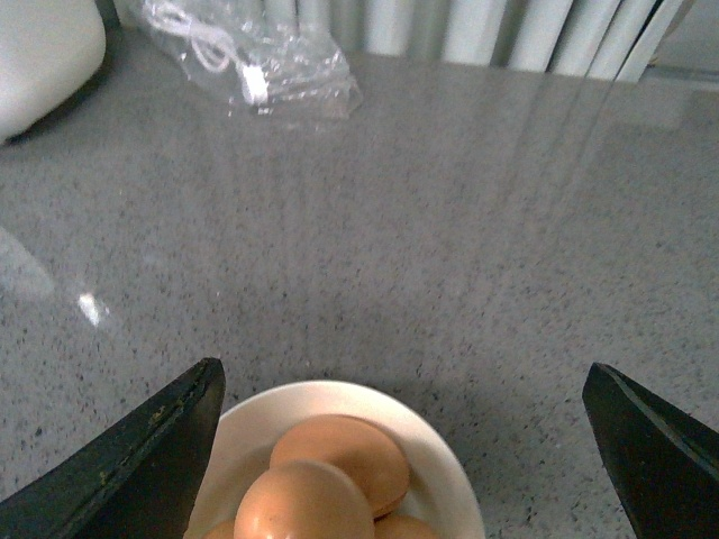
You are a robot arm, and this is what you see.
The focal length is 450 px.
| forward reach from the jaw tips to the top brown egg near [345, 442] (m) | 0.042 |
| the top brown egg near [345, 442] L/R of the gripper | left |
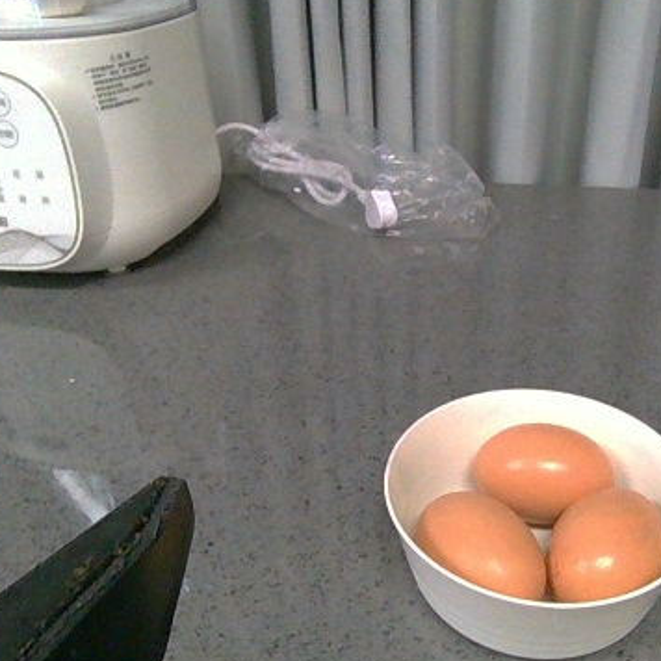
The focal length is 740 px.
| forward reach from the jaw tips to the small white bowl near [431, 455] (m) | 0.169 |
